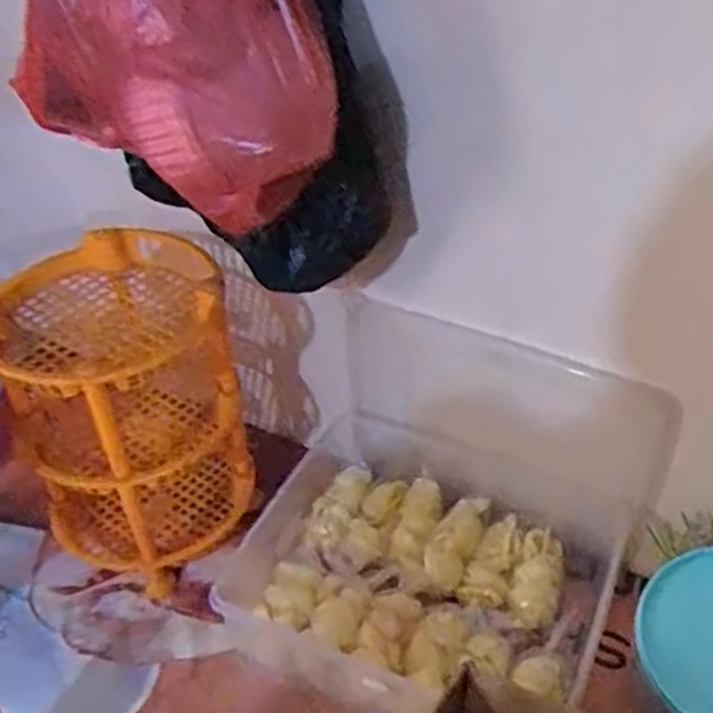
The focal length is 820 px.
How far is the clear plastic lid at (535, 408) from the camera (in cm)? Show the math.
Edges: (347, 334), (671, 463)
Real span ~ 38.8 cm
Span in pixels = sqrt((671 - 347)**2 + (463 - 334)**2) = 349 px
Distance = focal length * real span / span in pixels = 820 * 38.8 / 349 = 91.2 cm
